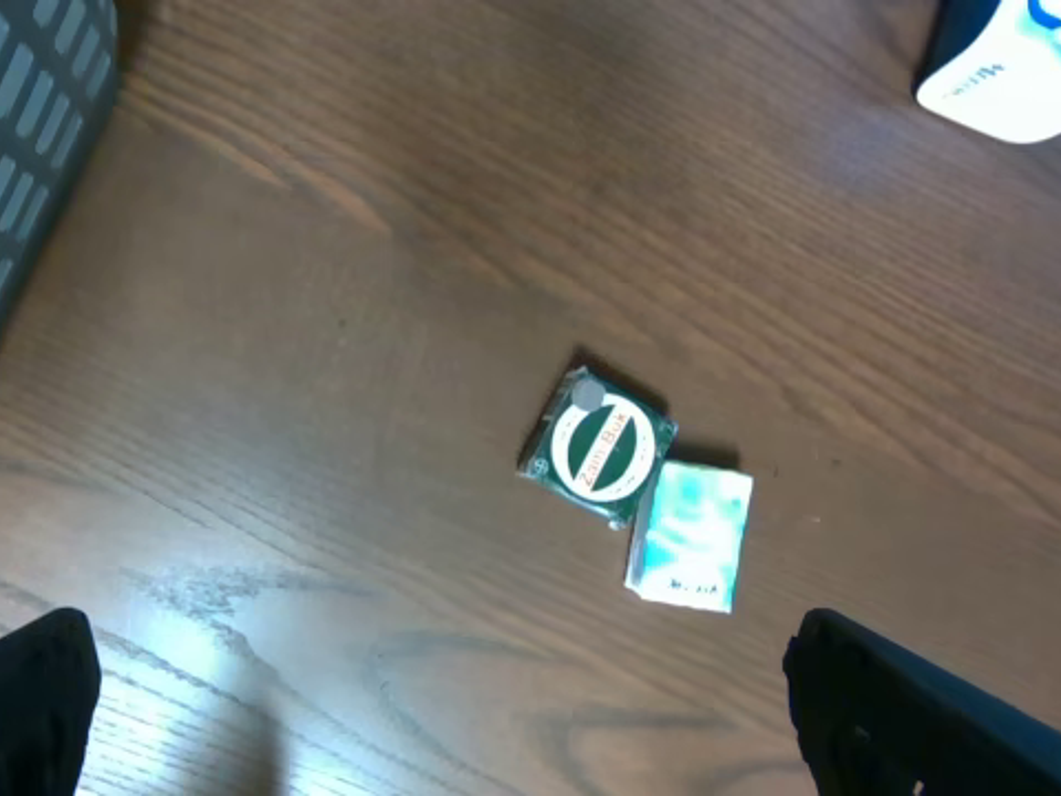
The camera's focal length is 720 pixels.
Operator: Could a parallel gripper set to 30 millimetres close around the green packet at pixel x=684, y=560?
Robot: no
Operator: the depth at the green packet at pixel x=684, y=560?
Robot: 377 millimetres
